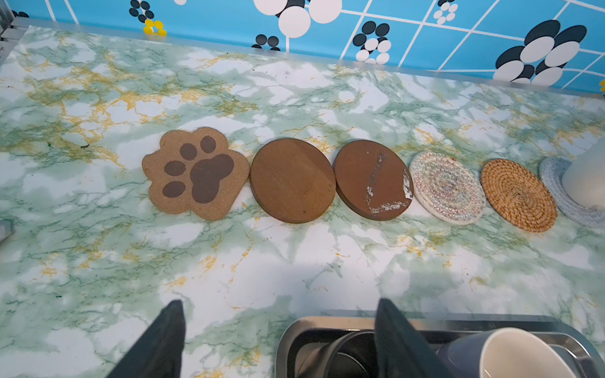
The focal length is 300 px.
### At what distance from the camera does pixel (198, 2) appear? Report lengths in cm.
Around 44.3 centimetres.

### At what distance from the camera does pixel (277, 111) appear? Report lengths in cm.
Around 44.0 centimetres.

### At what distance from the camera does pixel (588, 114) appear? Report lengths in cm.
Around 60.9 centimetres.

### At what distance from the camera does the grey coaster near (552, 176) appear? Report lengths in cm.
Around 49.8 centimetres.

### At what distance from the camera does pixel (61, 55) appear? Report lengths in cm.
Around 39.2 centimetres.

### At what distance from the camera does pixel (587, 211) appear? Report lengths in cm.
Around 48.0 centimetres.

